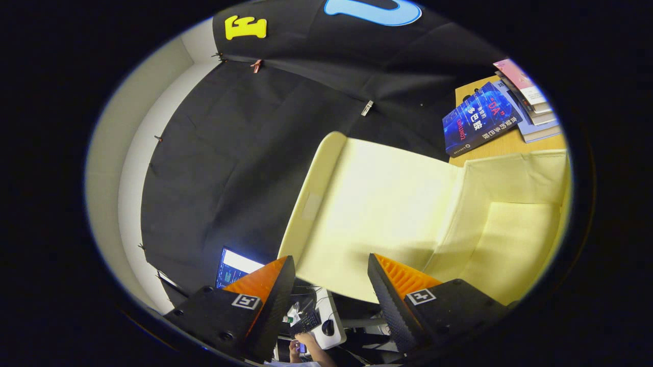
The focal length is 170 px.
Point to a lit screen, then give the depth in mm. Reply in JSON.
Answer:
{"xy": [232, 268], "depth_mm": 514}

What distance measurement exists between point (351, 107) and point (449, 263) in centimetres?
86.2

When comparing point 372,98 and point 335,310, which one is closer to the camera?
point 335,310

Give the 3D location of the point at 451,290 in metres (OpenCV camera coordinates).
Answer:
(0.069, 0.067, 0.060)

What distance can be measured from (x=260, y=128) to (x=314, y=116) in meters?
0.269

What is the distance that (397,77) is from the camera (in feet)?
1.888

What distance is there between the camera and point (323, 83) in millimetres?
746

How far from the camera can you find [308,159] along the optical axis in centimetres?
75.2

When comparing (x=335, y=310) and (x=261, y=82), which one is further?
(x=261, y=82)

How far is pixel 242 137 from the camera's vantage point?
69.6 cm

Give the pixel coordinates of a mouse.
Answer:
(328, 325)

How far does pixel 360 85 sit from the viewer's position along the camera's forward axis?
0.693 metres

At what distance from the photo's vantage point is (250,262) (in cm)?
56.0

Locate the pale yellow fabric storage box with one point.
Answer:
(509, 239)

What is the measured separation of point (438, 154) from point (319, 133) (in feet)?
2.142

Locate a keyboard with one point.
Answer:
(308,320)

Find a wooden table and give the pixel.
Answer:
(502, 145)

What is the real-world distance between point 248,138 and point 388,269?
820 millimetres

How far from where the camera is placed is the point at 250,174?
0.708 meters

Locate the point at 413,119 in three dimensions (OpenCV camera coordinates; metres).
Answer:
(0.420, -0.417, 0.720)

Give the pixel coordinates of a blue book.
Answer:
[479,119]

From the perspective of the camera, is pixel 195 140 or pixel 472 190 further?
pixel 195 140

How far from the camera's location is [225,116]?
2.216 ft
